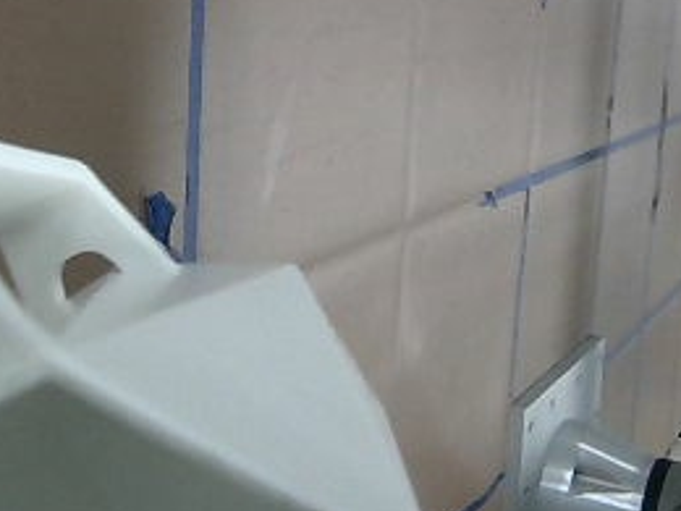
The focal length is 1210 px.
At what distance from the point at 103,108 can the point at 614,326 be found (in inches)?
36.97

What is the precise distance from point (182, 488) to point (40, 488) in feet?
0.086

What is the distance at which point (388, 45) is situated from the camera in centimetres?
69.7

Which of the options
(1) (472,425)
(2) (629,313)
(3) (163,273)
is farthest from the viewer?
(2) (629,313)

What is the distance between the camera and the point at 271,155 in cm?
59.9

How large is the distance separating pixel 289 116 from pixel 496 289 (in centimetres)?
38.1

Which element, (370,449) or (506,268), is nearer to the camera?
(370,449)

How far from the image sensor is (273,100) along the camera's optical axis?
0.592 m

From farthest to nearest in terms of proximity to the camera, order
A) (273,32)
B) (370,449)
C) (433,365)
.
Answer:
(433,365) → (273,32) → (370,449)

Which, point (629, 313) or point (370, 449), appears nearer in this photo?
point (370, 449)

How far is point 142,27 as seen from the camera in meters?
0.488

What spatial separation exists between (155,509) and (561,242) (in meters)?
0.914

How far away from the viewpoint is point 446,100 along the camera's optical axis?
31.10 inches

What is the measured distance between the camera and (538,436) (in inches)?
41.86

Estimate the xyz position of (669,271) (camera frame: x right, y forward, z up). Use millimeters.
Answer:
(421, 1566, -19)

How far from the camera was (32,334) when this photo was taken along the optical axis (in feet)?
0.450

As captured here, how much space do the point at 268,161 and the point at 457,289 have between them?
303 mm

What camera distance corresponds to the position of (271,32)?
0.579 meters

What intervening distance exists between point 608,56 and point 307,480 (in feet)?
3.454

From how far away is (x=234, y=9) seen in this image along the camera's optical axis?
1.791 ft

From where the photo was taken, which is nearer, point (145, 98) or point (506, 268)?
point (145, 98)

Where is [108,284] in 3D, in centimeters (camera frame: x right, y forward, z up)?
(-4.2, 22.0, -0.5)

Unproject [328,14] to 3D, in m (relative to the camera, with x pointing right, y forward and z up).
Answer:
(-0.006, 0.628, 0.126)
